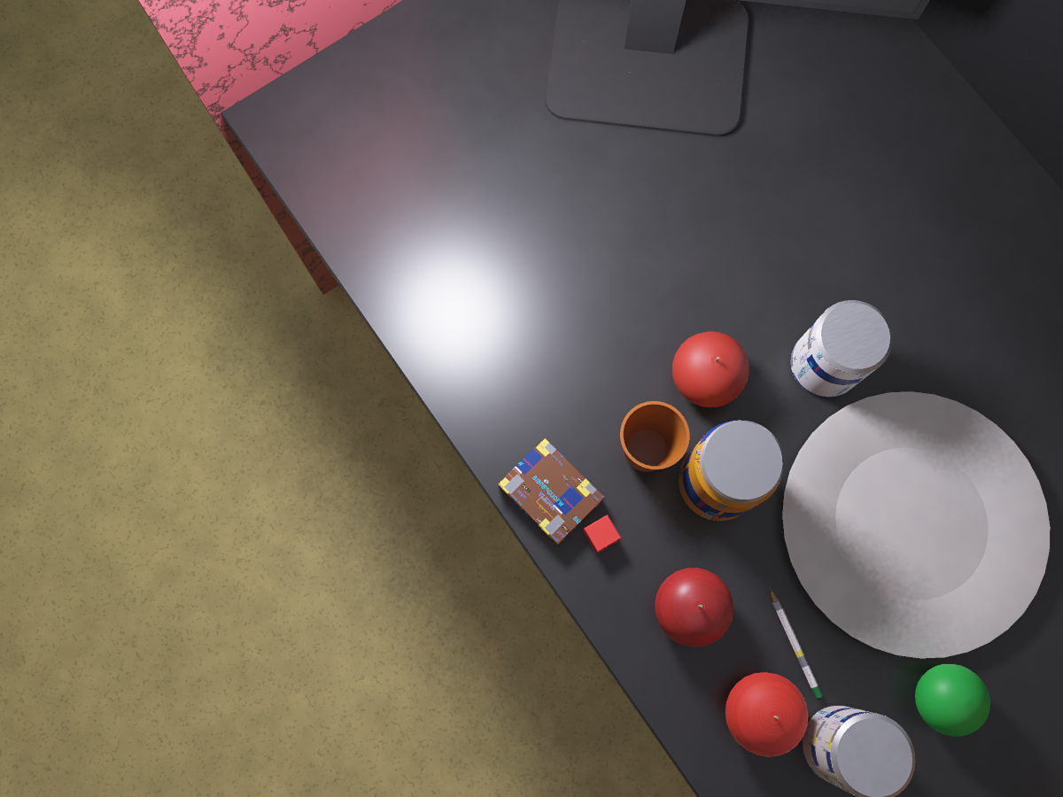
Tell me the distance from the camera to the pencil at (796, 646). In inches, please.
Answer: 41.0
how far away is the can at (841, 348) from the pencil at (796, 646)
In inches, please.
Answer: 11.8
How far back from the lens is the plate at (916, 524)? In inches, please.
Answer: 42.2
Find the distance between the can at (841, 348) and the camera. In inches, please.
Answer: 39.4
Which of pixel (842, 409) and pixel (409, 398) is at the greater distance from the camera?
Answer: pixel (409, 398)
Do you think pixel (592, 545) or pixel (455, 731) is closer to the camera?
Answer: pixel (592, 545)
How far away from the viewer does pixel (739, 352) sit? In inches, please.
Answer: 41.3
